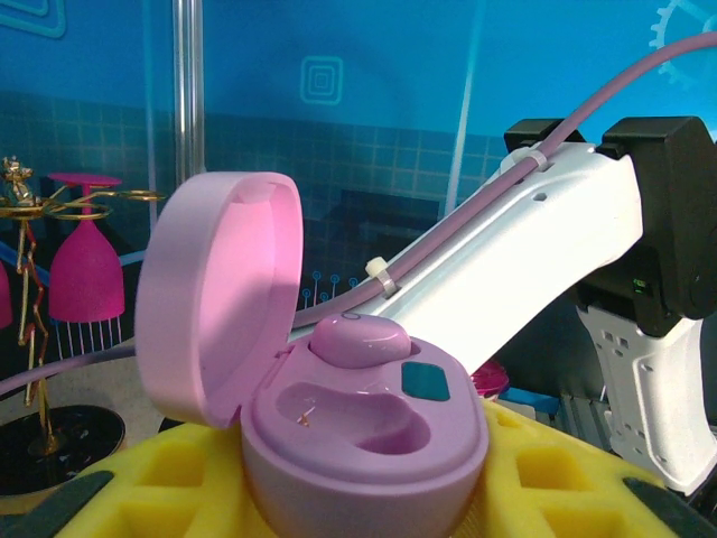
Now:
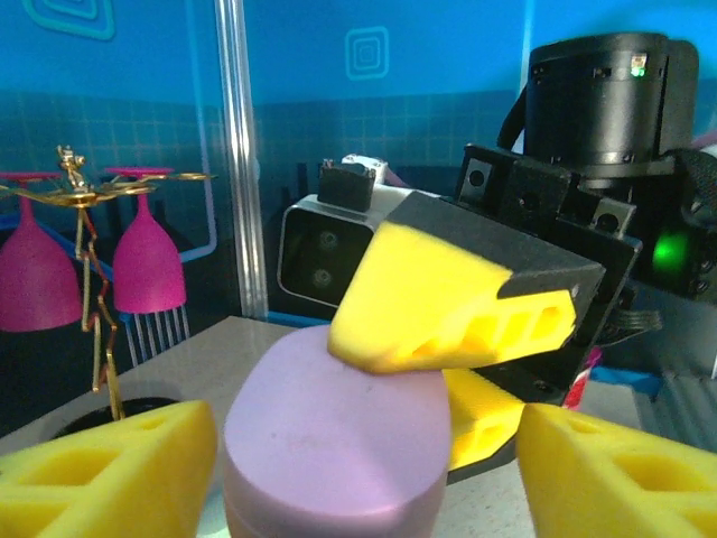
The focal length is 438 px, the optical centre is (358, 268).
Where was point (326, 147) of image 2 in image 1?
[276, 163]
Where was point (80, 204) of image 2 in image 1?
[23, 217]
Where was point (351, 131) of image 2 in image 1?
[301, 151]
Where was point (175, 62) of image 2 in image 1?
[127, 64]
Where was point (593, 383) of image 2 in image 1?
[503, 402]
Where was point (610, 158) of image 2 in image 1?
hidden
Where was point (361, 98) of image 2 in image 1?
[313, 121]
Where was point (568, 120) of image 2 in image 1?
hidden
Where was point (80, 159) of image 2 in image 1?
[26, 171]
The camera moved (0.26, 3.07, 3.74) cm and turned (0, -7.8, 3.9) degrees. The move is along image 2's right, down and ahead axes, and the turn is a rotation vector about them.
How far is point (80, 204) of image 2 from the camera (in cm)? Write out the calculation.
Match in image 1: (23, 217)
Lens distortion: small
Corrected for the turn = (23, 217) rotated by (0, 7.8, -3.9) degrees = (107, 240)
Parallax in y = 240 - 204 = 36 px
Pixels from centre = 240 - 268 = -28 px
Depth = (focal length * move down - pixels from centre * move ahead) / parallax = (438 * 3.07 - (-28) * 3.74) / 36 = (1344.66 - (-104.72)) / 36 = 1449.38 / 36 = 40.3 cm
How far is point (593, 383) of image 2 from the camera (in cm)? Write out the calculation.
Match in image 1: (503, 402)
Lens distortion: small
Corrected for the turn = (503, 402) rotated by (0, 7.8, -3.9) degrees = (582, 397)
Parallax in y = 397 - 383 = 14 px
Pixels from centre = 397 - 268 = 129 px
Depth = (focal length * move down - pixels from centre * move ahead) / parallax = (438 * 3.07 - 129 * 3.74) / 14 = (1344.66 - 482.46) / 14 = 862.2 / 14 = 61.6 cm
